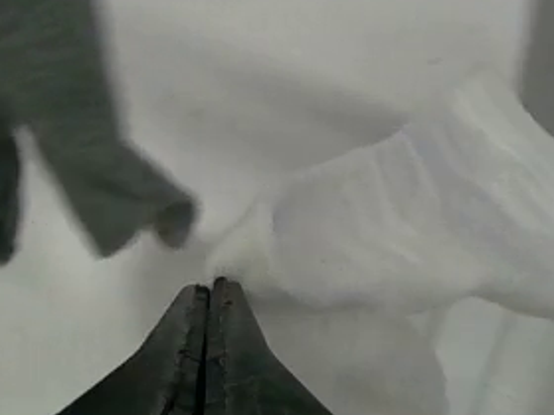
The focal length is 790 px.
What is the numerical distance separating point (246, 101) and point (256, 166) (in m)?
0.043

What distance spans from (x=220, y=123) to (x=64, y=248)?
0.401 ft

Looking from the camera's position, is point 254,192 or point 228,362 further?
point 254,192

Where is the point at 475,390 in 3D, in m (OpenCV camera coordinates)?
(0.100, 0.092, 0.400)

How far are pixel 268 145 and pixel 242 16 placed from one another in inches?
3.52

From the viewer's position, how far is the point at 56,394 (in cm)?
45.0

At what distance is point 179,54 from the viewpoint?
496mm

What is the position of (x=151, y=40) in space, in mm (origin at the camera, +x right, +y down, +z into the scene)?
(-82, -108, 502)

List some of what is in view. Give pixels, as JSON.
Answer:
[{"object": "white sock", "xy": [436, 222]}]

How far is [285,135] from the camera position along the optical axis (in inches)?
18.45

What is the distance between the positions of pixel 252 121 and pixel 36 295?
0.551 ft

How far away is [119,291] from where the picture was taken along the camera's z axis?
46.0 centimetres

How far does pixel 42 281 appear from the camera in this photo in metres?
0.470

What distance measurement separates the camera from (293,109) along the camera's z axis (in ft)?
1.549

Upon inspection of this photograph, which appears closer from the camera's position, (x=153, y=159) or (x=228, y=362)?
(x=228, y=362)

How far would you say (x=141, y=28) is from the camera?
1.658 feet

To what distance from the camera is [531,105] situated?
0.315 metres
